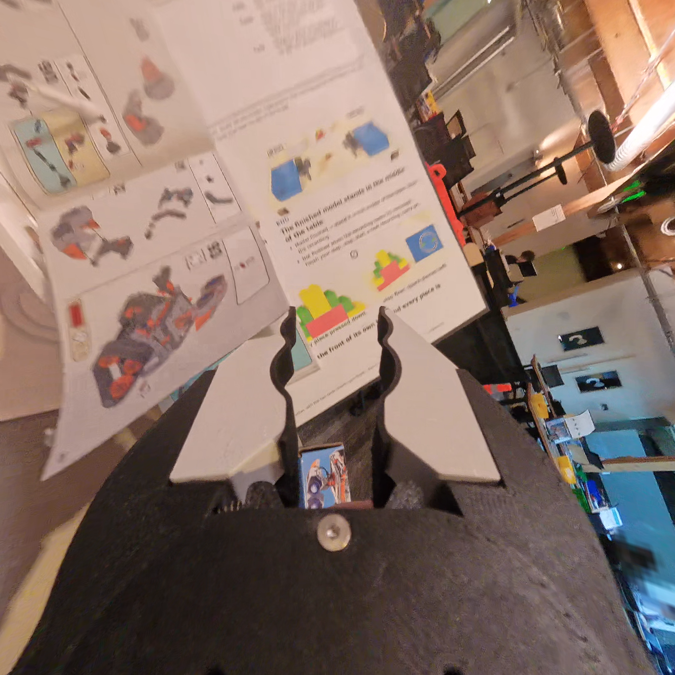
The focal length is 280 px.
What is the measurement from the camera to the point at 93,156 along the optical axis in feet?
0.605

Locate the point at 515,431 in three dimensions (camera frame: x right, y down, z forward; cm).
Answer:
(4.5, 2.4, 7.2)

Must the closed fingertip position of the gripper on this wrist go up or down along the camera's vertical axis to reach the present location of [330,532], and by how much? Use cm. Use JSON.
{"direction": "down", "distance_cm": 5.0}

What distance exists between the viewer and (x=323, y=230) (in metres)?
0.233

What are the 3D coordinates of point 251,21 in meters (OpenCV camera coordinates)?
(-0.063, -0.231, 0.207)

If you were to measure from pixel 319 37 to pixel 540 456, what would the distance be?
1.004 feet

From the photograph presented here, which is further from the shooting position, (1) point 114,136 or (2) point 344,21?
(2) point 344,21

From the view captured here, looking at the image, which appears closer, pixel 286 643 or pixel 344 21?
pixel 286 643

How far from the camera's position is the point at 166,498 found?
58mm

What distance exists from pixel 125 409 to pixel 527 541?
0.194 metres

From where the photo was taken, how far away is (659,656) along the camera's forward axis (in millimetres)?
4041

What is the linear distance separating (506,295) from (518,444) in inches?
118.12

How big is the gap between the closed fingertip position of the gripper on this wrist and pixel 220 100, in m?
0.189

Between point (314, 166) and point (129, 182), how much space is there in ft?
0.428

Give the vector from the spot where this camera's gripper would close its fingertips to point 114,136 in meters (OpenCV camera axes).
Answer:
(-0.148, -0.118, 0.034)

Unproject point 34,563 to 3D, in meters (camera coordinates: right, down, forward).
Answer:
(-0.273, 0.204, 0.255)

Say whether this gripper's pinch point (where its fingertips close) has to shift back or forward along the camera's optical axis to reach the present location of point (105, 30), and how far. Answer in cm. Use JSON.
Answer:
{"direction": "forward", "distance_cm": 3.4}

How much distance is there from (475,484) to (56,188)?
0.273 m

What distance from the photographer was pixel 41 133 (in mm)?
176

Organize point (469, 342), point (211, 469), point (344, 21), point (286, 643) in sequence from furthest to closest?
1. point (469, 342)
2. point (344, 21)
3. point (211, 469)
4. point (286, 643)

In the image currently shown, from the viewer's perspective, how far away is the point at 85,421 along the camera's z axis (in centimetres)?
16.2

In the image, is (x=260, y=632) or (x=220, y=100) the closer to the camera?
(x=260, y=632)

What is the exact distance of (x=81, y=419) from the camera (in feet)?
0.532

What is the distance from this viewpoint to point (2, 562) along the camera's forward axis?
0.798 feet

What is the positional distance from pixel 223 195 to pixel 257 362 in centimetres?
16.9

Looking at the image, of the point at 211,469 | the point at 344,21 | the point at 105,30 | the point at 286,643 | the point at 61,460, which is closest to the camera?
the point at 286,643

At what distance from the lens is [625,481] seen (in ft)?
15.633
